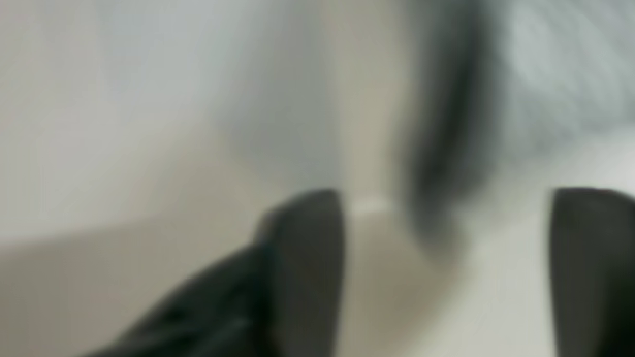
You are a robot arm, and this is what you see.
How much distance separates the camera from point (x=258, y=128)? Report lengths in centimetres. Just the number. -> 13.5
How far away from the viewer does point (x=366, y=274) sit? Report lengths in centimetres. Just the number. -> 14.0
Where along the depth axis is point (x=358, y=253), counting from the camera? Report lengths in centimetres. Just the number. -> 14.0
